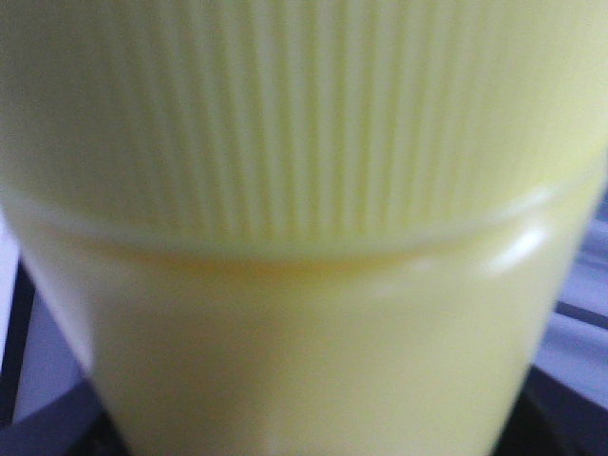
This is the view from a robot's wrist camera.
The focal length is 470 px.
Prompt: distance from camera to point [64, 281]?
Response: 2.4 inches.

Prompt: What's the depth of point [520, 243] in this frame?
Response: 2.7 inches.

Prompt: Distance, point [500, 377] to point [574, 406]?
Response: 0.4 inches.

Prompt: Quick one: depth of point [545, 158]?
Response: 2.5 inches.

